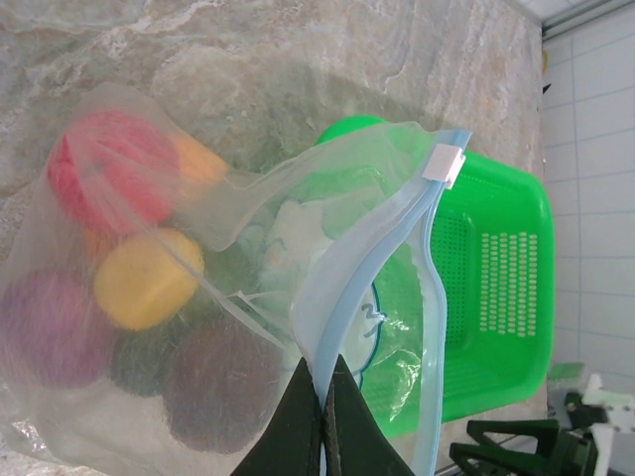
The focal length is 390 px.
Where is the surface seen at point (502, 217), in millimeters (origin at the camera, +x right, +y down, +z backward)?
(246, -29, -512)

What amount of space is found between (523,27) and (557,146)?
231mm

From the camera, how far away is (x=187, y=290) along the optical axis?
30.7 centimetres

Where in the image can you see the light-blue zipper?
(382,258)

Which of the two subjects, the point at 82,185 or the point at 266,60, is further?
the point at 266,60

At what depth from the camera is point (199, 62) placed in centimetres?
34.1

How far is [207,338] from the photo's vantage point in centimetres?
32.4

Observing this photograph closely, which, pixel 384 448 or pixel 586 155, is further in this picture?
pixel 586 155

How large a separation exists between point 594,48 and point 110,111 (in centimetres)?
82.4

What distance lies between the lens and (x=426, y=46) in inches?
20.36

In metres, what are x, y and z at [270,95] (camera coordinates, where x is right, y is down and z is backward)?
(-0.045, -0.141, -0.379)

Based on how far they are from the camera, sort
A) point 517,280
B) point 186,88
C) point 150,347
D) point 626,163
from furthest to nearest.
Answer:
point 626,163 > point 517,280 > point 186,88 > point 150,347

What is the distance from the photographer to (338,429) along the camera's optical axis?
0.200 feet

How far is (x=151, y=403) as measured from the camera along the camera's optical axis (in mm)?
307

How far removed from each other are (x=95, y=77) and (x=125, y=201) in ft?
0.326

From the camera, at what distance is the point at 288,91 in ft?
1.284

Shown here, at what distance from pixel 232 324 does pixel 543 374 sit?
0.379 meters

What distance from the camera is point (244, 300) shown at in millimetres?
327
